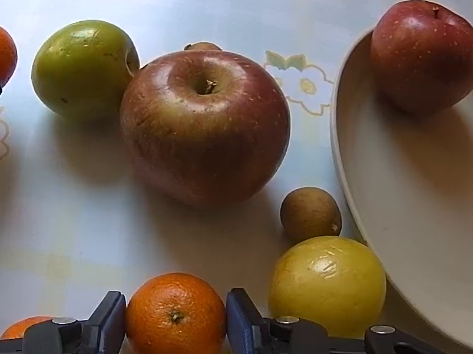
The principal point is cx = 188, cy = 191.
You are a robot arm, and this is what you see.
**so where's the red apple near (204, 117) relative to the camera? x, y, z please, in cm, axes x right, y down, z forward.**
1.0, -2.8, 14.7

